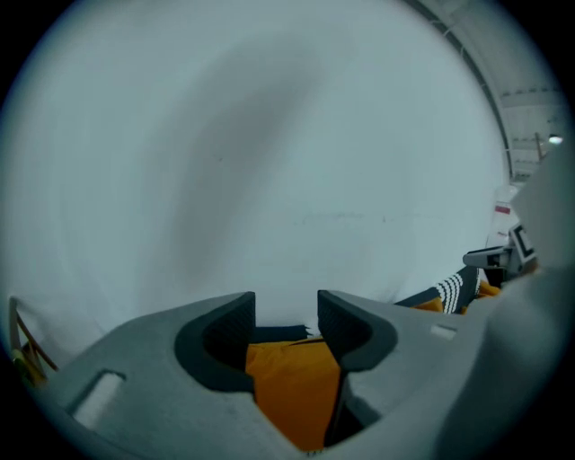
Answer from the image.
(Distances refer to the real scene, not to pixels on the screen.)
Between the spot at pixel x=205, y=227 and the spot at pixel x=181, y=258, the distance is four inches.
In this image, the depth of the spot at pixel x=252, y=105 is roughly seven inches.
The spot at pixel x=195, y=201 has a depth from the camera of nine inches.
